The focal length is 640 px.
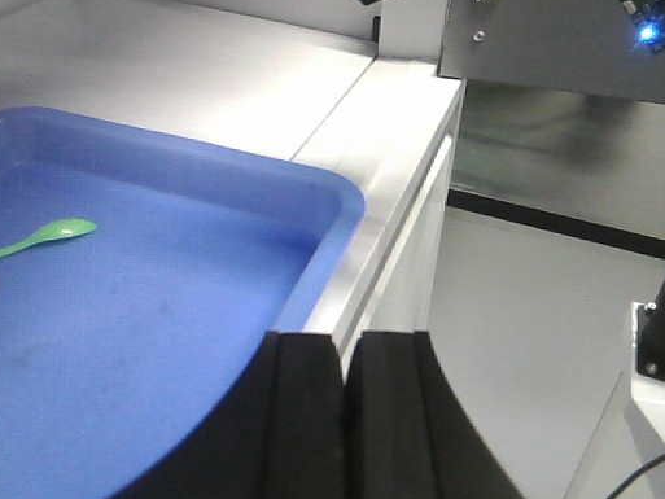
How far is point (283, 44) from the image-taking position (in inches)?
23.74

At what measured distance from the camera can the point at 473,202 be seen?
65.52 inches

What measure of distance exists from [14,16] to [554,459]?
3.502 ft

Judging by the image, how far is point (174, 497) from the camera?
0.073 meters

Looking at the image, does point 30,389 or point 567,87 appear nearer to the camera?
point 30,389

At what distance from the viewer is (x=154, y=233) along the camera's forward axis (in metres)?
0.374

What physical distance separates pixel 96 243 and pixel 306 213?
11.9cm

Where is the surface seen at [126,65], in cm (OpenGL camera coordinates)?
(-17.9, 16.0, -55.6)

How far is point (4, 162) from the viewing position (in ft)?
1.371

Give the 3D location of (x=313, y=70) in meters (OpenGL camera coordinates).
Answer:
(-0.017, 0.160, -0.563)

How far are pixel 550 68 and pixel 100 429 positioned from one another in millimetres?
446

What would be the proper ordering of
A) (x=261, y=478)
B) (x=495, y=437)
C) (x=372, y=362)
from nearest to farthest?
(x=261, y=478) < (x=372, y=362) < (x=495, y=437)

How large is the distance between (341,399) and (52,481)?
0.206 m

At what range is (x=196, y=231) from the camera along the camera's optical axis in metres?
0.377

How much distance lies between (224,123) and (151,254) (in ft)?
0.526

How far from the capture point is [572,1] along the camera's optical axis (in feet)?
1.624

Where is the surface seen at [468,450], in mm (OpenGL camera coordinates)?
(18, -27, -86)

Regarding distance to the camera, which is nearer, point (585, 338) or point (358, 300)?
point (358, 300)

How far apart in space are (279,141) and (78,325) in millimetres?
207

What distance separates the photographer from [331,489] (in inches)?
3.19

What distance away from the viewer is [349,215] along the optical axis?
0.345 metres

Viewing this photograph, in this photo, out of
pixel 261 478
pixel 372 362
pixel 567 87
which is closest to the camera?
pixel 261 478

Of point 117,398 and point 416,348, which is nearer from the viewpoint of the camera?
point 416,348
